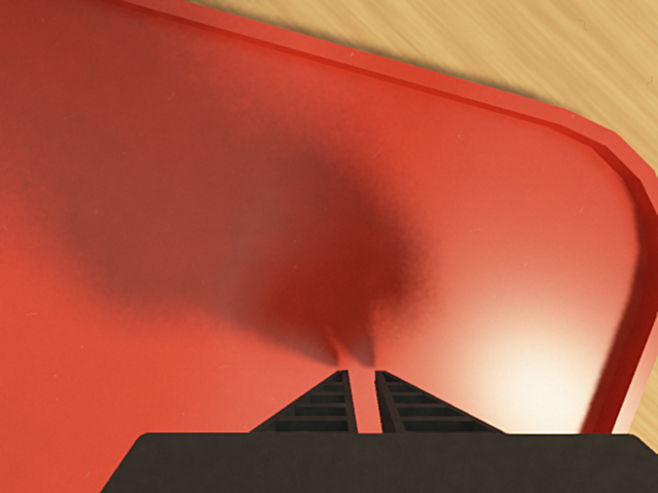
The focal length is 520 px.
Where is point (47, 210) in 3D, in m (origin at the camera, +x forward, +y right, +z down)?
(0.149, -0.080, -0.010)

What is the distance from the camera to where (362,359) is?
0.502ft

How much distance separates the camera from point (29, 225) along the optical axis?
0.490 ft

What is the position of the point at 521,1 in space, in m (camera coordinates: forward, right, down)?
(0.140, 0.052, -0.066)

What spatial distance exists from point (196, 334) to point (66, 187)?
5.6 centimetres

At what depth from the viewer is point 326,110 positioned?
0.468 ft

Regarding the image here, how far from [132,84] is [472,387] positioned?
5.11 inches

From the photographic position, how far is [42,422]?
15.8 centimetres

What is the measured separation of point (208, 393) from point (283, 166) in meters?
0.071

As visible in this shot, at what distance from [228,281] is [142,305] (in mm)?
27

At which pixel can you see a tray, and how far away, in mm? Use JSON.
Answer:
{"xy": [294, 238], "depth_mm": 148}

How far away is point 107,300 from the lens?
5.99 inches

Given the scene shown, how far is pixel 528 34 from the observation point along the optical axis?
0.141 meters

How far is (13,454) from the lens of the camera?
16.0 cm

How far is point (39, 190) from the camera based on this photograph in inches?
5.82
